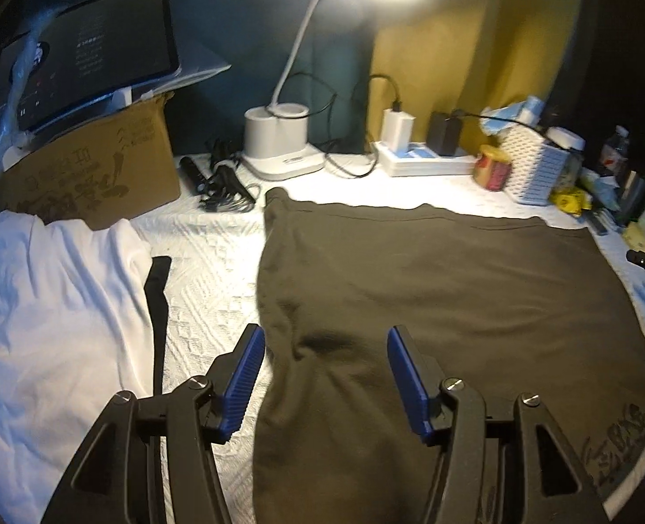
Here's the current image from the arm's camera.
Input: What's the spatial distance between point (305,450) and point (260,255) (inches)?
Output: 6.5 inches
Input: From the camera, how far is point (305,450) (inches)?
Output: 5.2 inches
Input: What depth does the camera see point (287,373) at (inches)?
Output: 6.5 inches
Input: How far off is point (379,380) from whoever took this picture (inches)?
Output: 6.3 inches
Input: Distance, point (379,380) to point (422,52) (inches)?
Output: 15.8 inches
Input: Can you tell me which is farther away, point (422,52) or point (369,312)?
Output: Point (422,52)
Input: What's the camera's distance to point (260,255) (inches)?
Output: 9.4 inches
